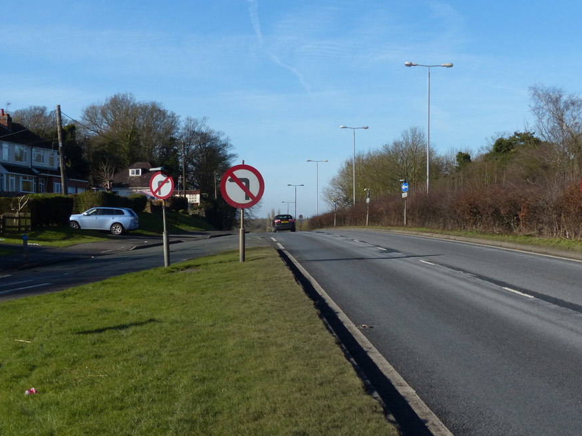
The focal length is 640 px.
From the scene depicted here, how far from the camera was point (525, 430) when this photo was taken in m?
4.73

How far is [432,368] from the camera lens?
6515 millimetres

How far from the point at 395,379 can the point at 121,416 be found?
8.53 feet

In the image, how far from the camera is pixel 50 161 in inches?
2874

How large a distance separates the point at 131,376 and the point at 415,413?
2.45 m

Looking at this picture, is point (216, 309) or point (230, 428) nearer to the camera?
point (230, 428)

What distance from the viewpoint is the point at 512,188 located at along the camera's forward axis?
28.5 metres

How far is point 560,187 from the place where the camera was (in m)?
23.8

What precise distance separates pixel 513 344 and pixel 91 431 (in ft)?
16.7

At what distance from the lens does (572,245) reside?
19.3m

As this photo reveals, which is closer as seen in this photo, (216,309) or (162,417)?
(162,417)

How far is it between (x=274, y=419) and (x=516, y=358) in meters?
3.49

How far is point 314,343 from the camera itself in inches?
269

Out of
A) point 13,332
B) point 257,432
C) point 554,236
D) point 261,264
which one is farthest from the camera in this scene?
point 554,236

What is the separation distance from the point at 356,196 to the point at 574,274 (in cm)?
5960

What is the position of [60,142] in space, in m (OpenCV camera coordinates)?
(-13.72, -4.52, 38.47)

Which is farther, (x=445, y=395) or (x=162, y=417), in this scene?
(x=445, y=395)

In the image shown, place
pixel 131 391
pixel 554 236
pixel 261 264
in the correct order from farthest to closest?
pixel 554 236
pixel 261 264
pixel 131 391

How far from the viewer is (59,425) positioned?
4.44 m

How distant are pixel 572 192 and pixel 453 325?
15484 mm

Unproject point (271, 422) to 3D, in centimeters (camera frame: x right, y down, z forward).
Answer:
(-13, 139, 436)

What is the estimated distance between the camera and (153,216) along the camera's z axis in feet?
192

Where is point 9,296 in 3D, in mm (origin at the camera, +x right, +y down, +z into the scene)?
(-5690, 1584, 13028)
